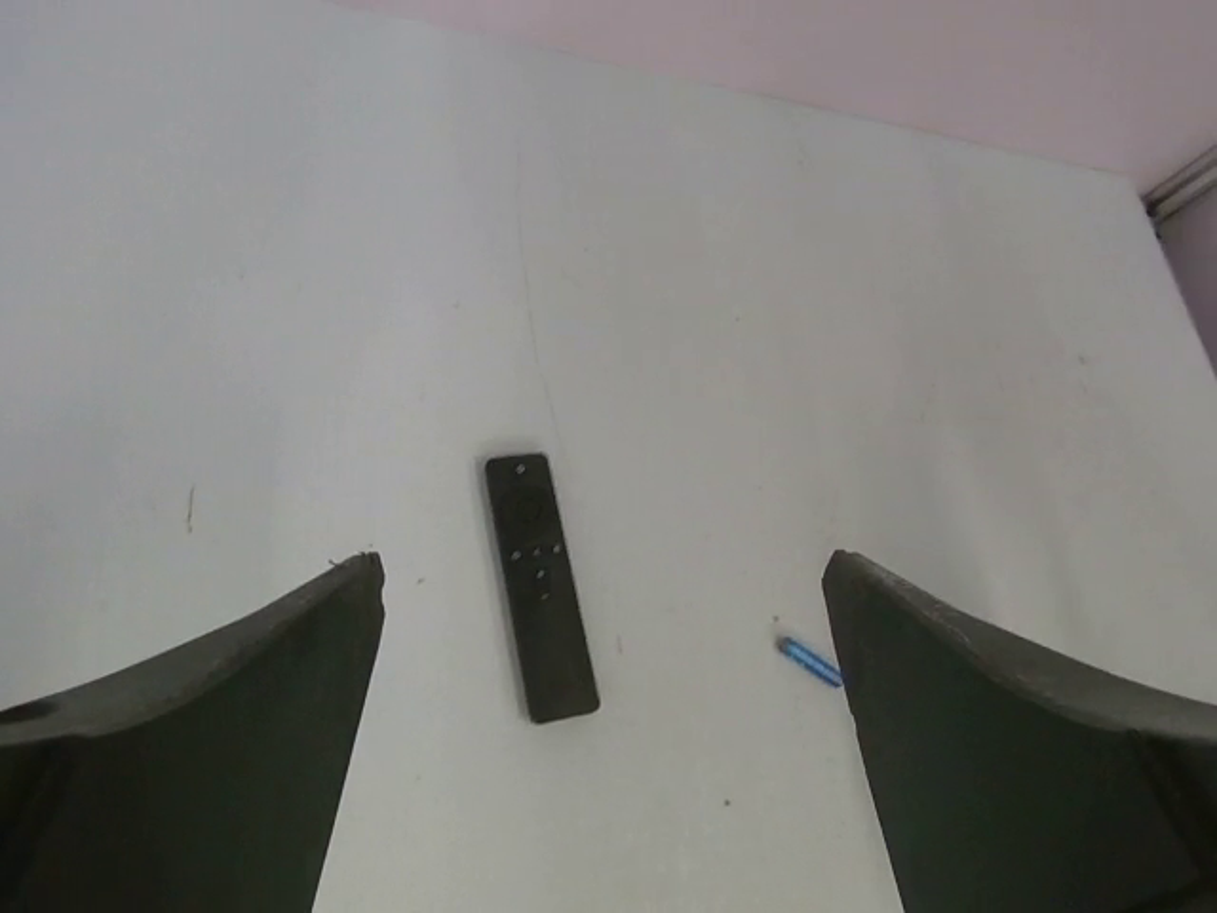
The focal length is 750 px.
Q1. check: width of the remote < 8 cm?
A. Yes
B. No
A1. A

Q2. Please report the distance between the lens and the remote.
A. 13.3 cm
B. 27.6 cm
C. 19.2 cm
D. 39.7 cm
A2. D

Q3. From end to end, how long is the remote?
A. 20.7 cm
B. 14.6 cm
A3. B

